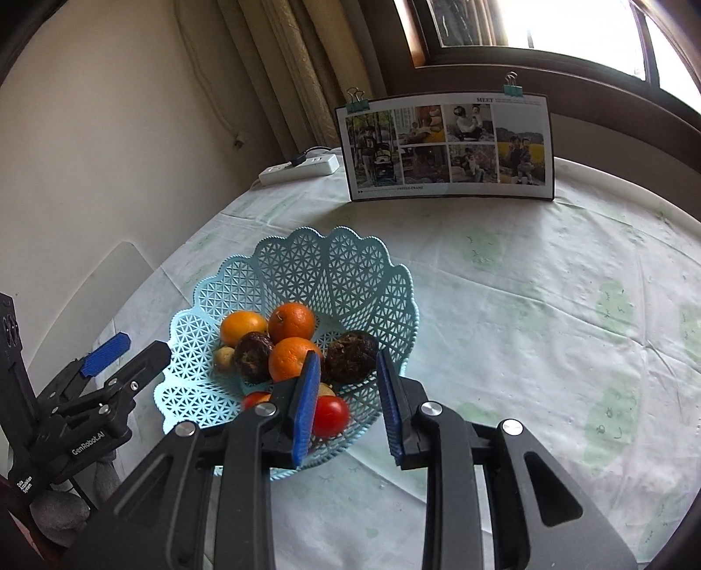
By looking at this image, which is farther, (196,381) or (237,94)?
(237,94)

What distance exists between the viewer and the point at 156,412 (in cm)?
21.8

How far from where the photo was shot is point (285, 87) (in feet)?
2.164

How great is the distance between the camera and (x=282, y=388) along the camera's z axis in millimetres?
92

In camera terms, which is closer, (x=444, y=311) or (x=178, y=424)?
(x=178, y=424)

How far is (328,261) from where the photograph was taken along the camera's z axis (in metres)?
0.250

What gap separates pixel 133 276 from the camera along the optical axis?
0.640m

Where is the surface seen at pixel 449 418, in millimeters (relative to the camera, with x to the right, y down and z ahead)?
(31, 40, 72)

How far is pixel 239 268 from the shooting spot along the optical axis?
260 millimetres

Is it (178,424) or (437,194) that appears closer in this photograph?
(178,424)

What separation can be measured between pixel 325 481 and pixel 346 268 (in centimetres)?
17.5

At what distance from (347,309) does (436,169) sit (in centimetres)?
22.9

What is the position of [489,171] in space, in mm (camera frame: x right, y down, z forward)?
(184, -154, 292)

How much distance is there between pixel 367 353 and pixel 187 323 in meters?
0.177

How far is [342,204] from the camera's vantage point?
391 millimetres

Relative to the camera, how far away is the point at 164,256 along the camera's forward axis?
0.710 m

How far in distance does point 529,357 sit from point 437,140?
280 mm

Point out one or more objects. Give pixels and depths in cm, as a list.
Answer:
- tomato [331, 416]: 13.4 cm
- basket [306, 262]: 26.1 cm
